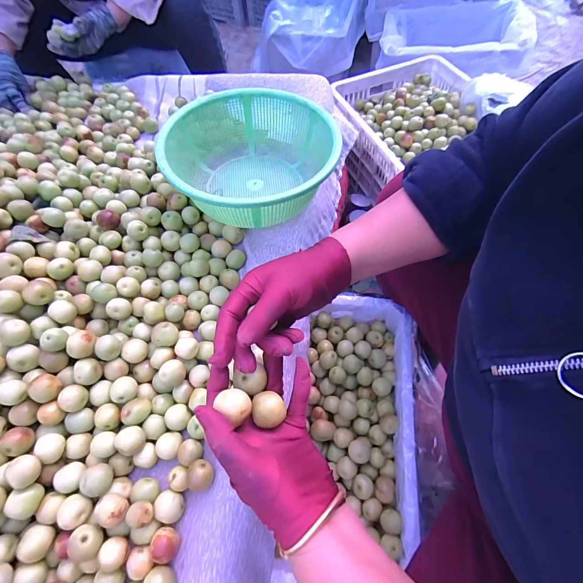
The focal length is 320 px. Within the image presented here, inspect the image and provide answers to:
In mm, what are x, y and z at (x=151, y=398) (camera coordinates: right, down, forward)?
(-183, 140, 415)

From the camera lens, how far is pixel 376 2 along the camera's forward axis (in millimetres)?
1309

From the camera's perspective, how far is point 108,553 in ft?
1.07

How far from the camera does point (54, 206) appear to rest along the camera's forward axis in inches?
19.29

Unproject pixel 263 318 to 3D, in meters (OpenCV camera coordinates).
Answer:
(-0.023, 0.023, 0.269)

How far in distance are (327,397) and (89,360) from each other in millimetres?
364

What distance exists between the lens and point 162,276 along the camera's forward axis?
49.9cm

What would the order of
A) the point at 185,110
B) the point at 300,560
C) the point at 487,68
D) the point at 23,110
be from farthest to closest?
the point at 487,68 → the point at 23,110 → the point at 185,110 → the point at 300,560

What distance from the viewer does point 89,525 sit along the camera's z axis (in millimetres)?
337

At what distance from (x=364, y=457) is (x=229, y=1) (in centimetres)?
193.3

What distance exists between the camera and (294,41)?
1.16 meters

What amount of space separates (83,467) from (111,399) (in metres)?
0.08

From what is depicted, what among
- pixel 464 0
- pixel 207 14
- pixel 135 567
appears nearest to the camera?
pixel 135 567

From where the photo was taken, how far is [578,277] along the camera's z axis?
0.18 meters

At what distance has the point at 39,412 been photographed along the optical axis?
1.206ft

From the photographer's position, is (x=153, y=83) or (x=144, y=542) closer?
(x=144, y=542)

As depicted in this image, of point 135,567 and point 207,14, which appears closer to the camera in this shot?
point 135,567

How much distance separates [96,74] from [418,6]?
1.30 metres

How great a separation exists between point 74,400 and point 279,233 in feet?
1.15

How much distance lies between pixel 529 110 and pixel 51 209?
0.59 m

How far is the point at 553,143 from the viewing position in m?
0.18

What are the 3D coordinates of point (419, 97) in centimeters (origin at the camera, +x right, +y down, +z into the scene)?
(36.8, -55.7, 91.1)

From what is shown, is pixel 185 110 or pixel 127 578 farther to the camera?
pixel 185 110
